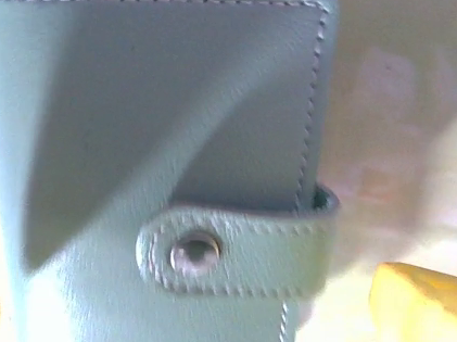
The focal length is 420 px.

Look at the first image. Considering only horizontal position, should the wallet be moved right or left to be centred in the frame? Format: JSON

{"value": "right"}

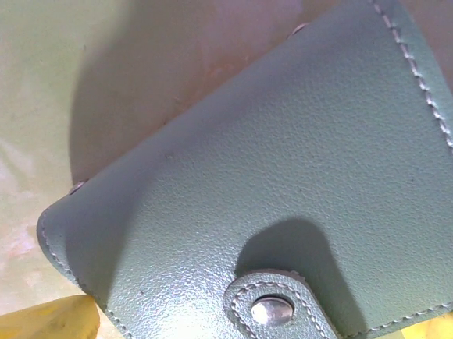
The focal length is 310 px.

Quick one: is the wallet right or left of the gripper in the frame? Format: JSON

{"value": "right"}

